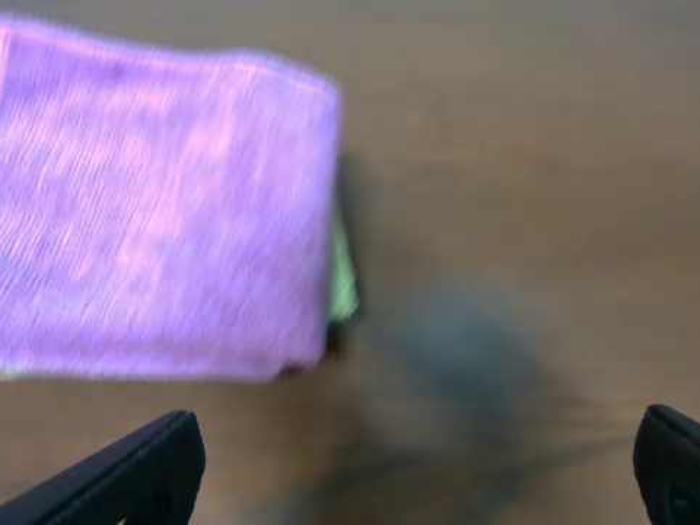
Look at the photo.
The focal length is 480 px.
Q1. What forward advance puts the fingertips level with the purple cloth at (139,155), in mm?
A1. 127 mm

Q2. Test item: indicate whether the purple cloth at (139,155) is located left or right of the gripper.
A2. Left

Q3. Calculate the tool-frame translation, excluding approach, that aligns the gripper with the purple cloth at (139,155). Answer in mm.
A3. Left 114 mm, up 26 mm

